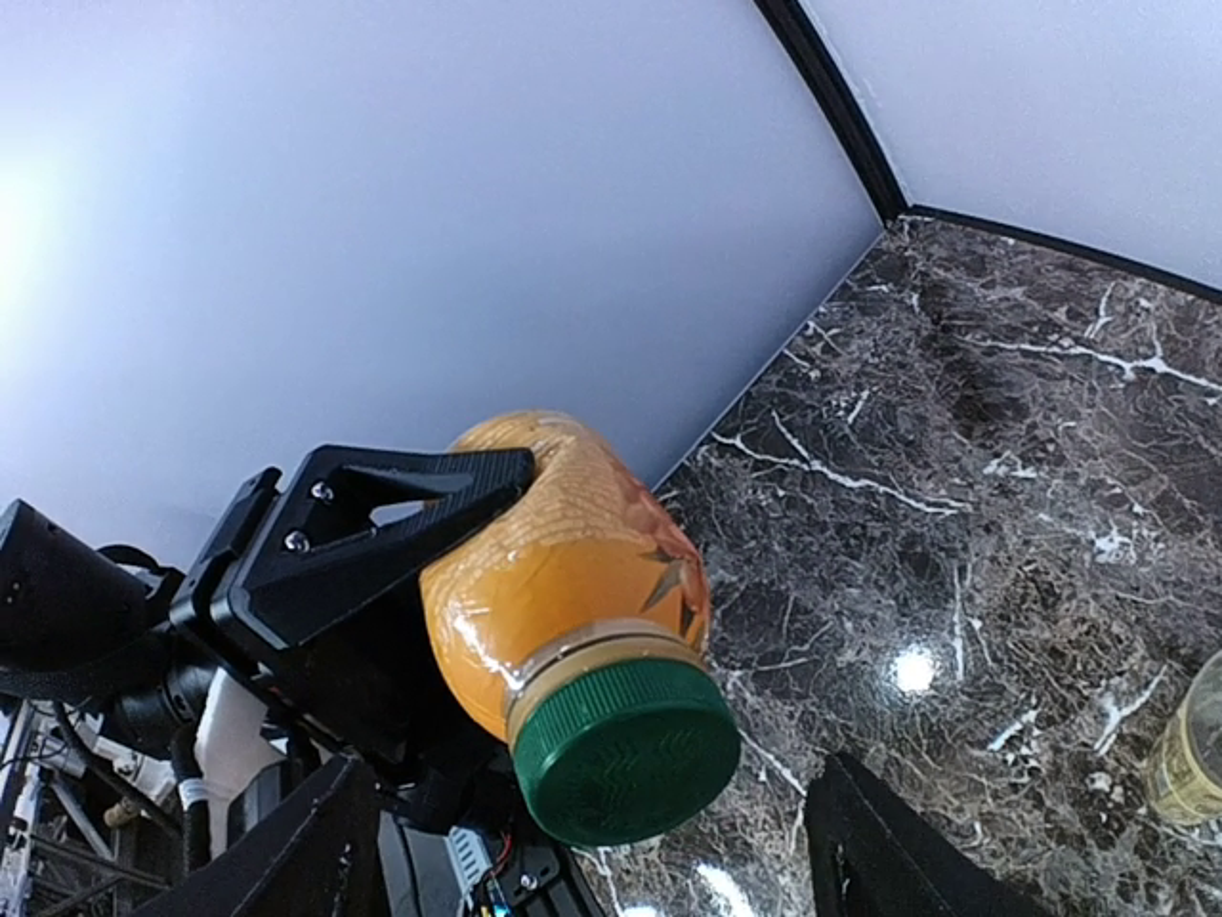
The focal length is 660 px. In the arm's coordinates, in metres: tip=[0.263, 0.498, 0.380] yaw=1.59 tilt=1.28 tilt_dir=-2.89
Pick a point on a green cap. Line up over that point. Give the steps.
Green cap: pixel (631, 749)
Going straight down, the gripper lands at: (647, 808)
Gap right in the picture ≈ 0.003 m
Gap up in the picture ≈ 0.008 m
Picture right, in the arm's axes = (cos(yaw), sin(yaw)) = (cos(1.59), sin(1.59)) = (-0.019, 1.000)
Picture up, in the arm's axes = (-sin(yaw), cos(yaw)) = (-1.000, -0.019)
Move = gap right · picture right + gap up · picture up = 0.003 · (-0.019, 1.000) + 0.008 · (-1.000, -0.019) = (-0.008, 0.003) m
New position = tip + move = (0.263, 0.498) + (-0.008, 0.003) = (0.255, 0.501) m
Distance to move = √((-0.008)² + 0.003²) = 0.009 m
Lined up before moving (within 0.02 m)? 0.009 < 0.02, so yes
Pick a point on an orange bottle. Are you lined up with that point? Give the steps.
Orange bottle: pixel (566, 616)
Going straight down, the gripper lands at: (647, 808)
Gap right in the picture ≈ -0.008 m
Gap up in the picture ≈ 0.036 m
Picture right, in the arm's axes = (cos(yaw), sin(yaw)) = (cos(1.59), sin(1.59)) = (-0.019, 1.000)
Picture up, in the arm's axes = (-sin(yaw), cos(yaw)) = (-1.000, -0.019)
Move = gap right · picture right + gap up · picture up = -0.008 · (-0.019, 1.000) + 0.036 · (-1.000, -0.019) = (-0.036, -0.009) m
New position = tip + move = (0.263, 0.498) + (-0.036, -0.009) = (0.227, 0.489) m
Distance to move = √((-0.036)² + (-0.009)²) = 0.037 m
Lined up (within 0.02 m)? 0.037 ≥ 0.02, so no
